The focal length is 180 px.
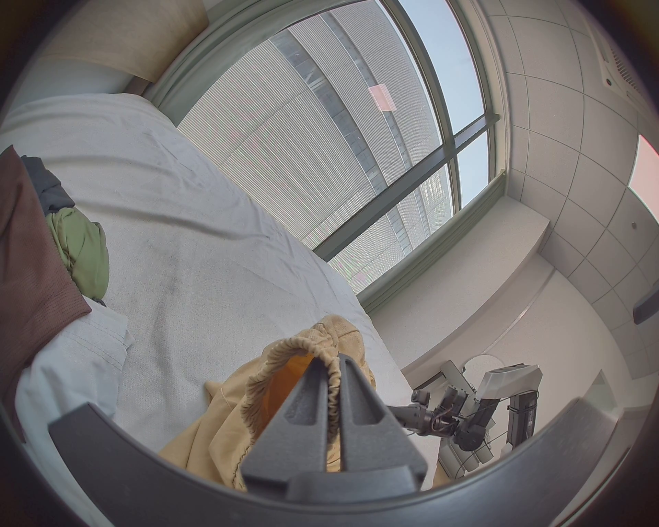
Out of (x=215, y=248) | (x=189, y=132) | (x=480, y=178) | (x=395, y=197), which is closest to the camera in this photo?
(x=215, y=248)

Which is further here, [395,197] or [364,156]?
[395,197]

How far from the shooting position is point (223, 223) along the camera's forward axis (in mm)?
476

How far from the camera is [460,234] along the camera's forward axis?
6.121ft

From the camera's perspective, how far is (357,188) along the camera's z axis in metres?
1.310

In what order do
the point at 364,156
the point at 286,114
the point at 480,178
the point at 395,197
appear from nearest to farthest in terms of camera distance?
the point at 286,114 < the point at 364,156 < the point at 395,197 < the point at 480,178

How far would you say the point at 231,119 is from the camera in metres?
0.708

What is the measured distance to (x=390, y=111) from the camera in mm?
1006

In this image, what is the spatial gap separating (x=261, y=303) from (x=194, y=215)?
278mm

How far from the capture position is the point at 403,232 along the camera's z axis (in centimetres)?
169.3

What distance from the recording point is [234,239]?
0.478 meters

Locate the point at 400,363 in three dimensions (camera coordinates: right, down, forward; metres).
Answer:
(0.760, 1.059, 1.666)

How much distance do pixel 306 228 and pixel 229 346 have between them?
1171 mm

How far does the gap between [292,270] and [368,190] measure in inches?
40.11

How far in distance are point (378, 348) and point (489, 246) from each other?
1.920 meters

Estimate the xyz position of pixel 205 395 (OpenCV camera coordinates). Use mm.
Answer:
(-155, 164, 161)

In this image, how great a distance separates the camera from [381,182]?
1362 millimetres

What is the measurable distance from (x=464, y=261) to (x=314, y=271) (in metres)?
1.860

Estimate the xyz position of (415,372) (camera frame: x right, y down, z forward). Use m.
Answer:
(1.158, 1.473, 2.027)

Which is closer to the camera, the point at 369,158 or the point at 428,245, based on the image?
the point at 369,158

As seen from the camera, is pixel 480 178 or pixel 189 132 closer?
pixel 189 132

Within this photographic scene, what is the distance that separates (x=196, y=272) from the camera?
284 millimetres

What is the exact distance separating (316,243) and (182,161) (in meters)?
1.118
